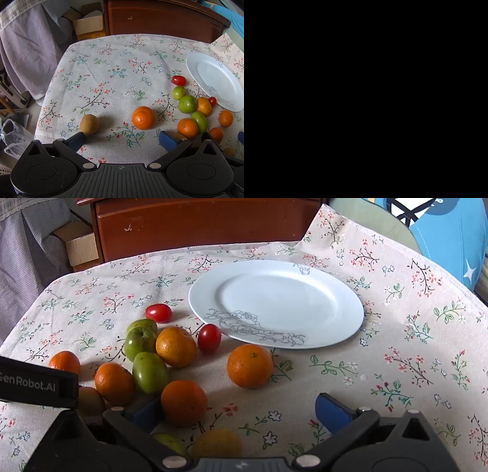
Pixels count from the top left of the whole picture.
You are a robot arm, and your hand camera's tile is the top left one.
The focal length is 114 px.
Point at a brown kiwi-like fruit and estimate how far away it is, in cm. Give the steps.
Pixel: (89, 124)
Edges: (85, 134), (94, 115)
Apparent size = sqrt((94 - 85)^2 + (134 - 115)^2) = 21 px
Actual size ≈ 2.8 cm
Depth = focal length * actual size / apparent size = 114 * 2.8 / 21 = 15.2 cm
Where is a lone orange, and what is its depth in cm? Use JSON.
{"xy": [143, 117], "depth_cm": 14.4}
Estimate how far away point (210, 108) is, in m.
0.148
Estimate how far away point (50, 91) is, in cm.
20.1
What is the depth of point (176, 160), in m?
0.066
